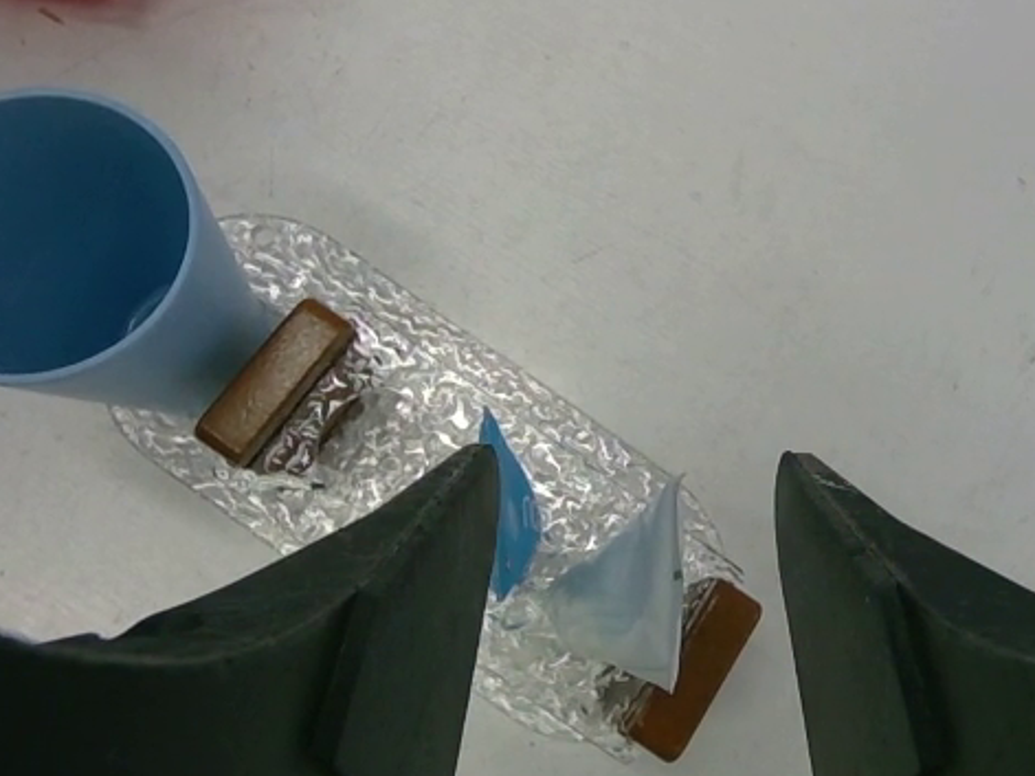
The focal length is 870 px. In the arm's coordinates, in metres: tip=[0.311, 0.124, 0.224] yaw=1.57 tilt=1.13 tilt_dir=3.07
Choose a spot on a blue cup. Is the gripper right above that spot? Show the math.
Blue cup: at (99, 289)
Where the gripper would land: (569, 542)
Gap right in the image ~ -0.183 m
Gap up in the image ~ 0.091 m
Image right, in the arm's axes = (cos(yaw), sin(yaw)) = (cos(1.57), sin(1.57)) = (0.001, 1.000)
Image up, in the arm's axes = (-sin(yaw), cos(yaw)) = (-1.000, 0.001)
Move = gap right * image right + gap up * image up = -0.183 * (0.001, 1.000) + 0.091 * (-1.000, 0.001) = (-0.091, -0.183) m
Target = tip + move = (0.311, 0.124) + (-0.091, -0.183) = (0.220, -0.059) m
Distance to move = sqrt((-0.091)**2 + (-0.183)**2) = 0.204 m
Lined up (within 0.02 m)? 0.204 >= 0.02, so no
